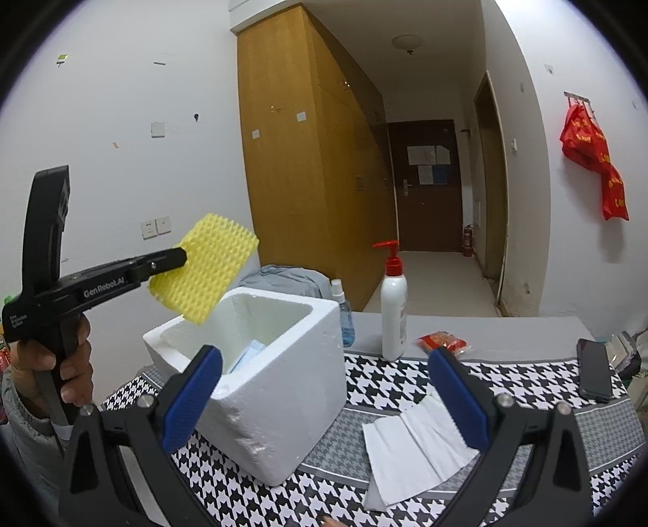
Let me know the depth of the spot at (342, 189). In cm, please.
166.6 cm.
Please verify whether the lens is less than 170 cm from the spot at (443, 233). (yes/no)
No.
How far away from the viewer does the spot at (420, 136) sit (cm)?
311.4 cm.
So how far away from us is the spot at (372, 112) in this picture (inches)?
97.8 in.
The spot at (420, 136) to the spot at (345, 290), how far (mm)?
2882 mm.
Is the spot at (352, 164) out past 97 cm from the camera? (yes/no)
Yes.
